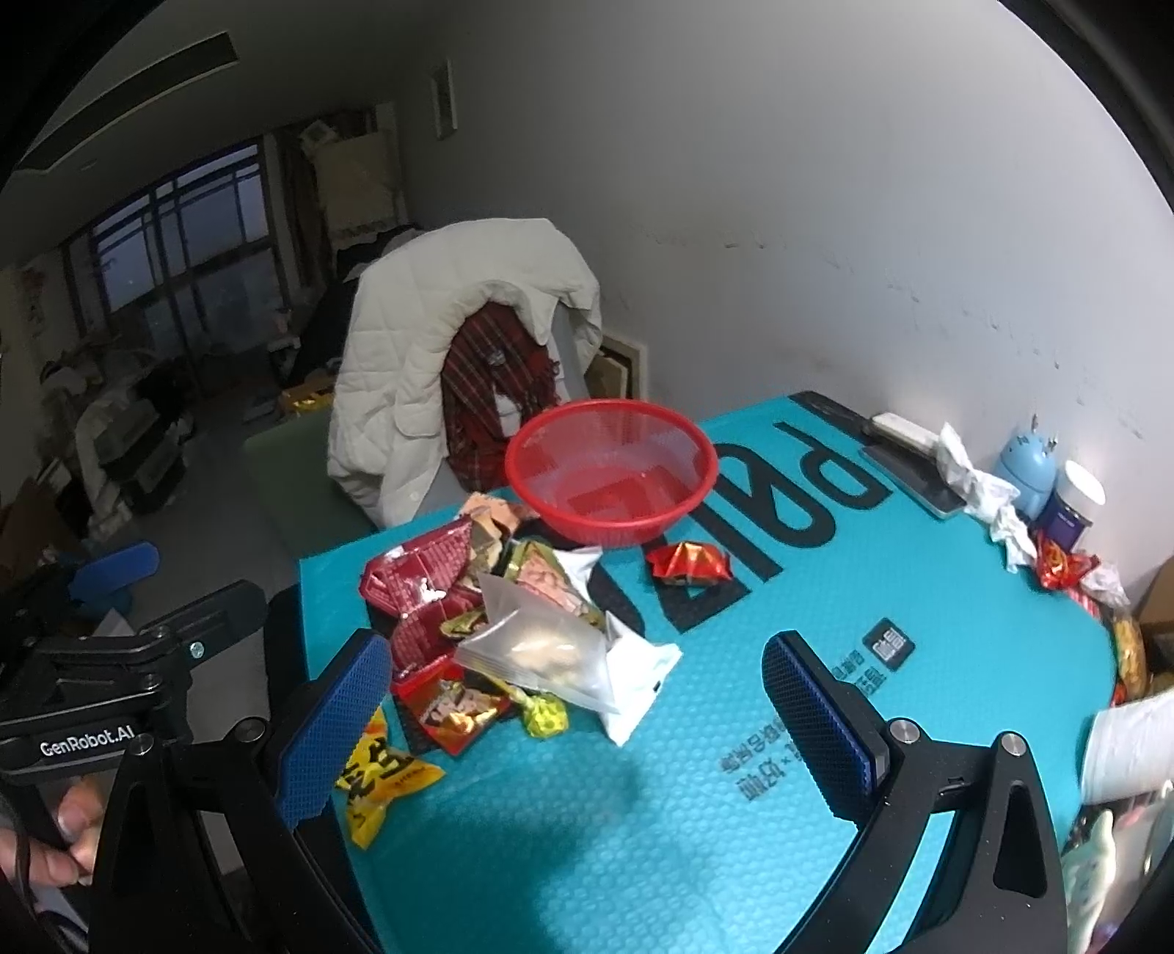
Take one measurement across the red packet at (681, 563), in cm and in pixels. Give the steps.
Actual size ~ 6.0 cm
Edges: (648, 563), (729, 563)
Size in pixels = 729 - 648 = 81 px
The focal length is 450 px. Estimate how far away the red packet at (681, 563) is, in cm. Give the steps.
Depth = focal length * actual size / size in pixels = 450 * 6.0 / 81 = 33.3 cm
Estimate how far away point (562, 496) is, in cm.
42.1
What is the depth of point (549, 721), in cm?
23.7
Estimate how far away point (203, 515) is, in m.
1.674
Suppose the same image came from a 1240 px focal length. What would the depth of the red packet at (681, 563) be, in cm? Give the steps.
Depth = focal length * actual size / size in pixels = 1240 * 6.0 / 81 = 91.9 cm
